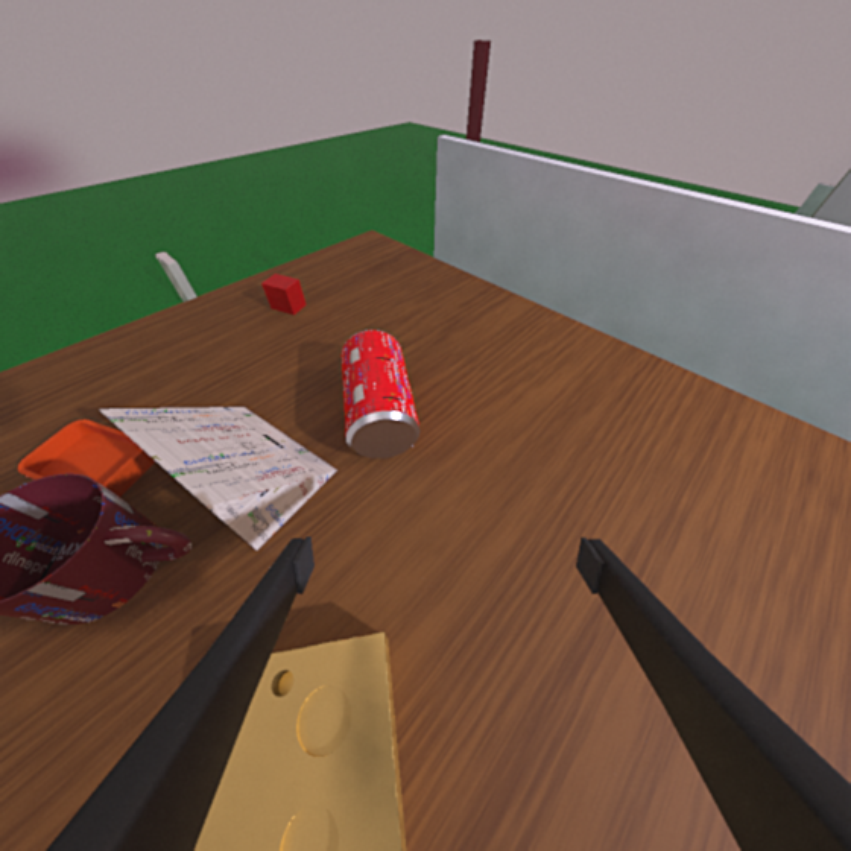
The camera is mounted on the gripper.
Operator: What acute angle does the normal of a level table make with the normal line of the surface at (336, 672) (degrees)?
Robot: 0
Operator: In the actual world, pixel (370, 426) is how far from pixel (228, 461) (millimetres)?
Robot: 112
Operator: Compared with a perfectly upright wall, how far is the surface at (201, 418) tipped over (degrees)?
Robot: 49
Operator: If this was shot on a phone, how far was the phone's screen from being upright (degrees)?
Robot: 51
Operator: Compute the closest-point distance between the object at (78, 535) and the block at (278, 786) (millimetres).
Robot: 83
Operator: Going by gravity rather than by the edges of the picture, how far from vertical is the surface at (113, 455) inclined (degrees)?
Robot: 90
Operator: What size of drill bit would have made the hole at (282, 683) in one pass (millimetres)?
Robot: 12
